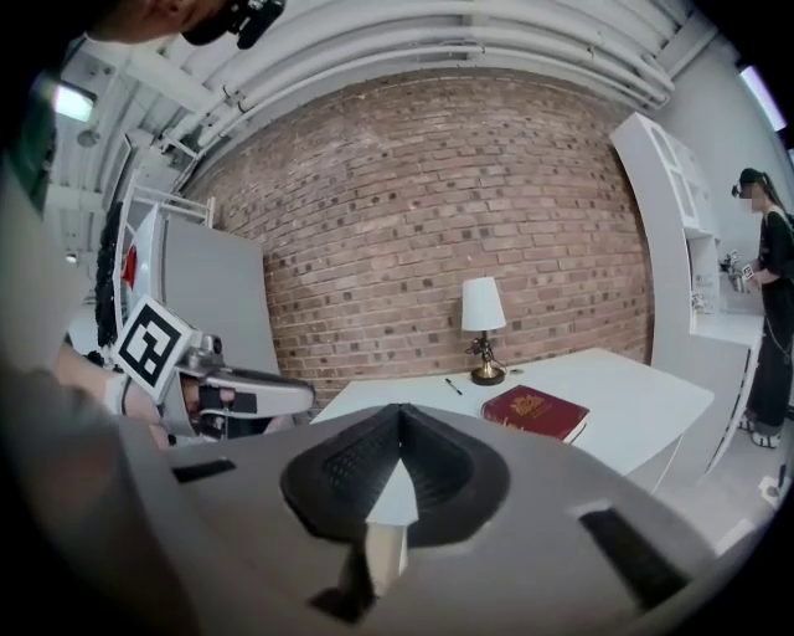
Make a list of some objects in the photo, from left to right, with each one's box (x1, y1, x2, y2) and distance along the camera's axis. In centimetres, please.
white table lamp: [462, 277, 506, 385], 59.2 cm
dark red book: [483, 385, 589, 443], 37.7 cm

